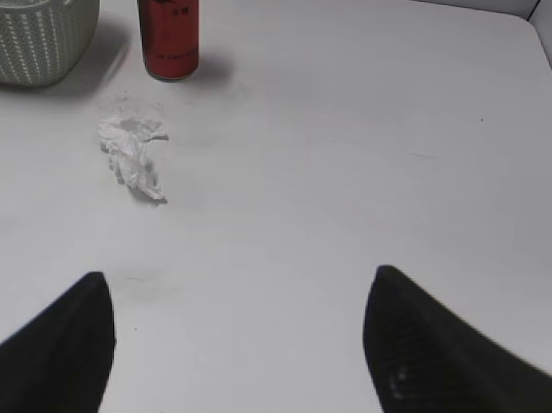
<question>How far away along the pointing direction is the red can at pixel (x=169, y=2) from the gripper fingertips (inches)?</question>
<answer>14.1</answer>
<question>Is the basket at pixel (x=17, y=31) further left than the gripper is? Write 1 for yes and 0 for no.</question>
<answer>1</answer>
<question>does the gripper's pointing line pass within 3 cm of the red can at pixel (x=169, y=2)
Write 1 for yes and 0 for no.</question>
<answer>0</answer>
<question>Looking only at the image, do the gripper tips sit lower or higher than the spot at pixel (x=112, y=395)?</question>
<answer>higher</answer>
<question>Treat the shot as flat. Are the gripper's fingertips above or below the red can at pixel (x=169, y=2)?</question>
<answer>below</answer>
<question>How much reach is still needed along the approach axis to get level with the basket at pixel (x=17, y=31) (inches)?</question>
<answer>12.9</answer>
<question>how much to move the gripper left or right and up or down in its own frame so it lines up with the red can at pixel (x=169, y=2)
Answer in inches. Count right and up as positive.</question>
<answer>-2.2, 2.1</answer>
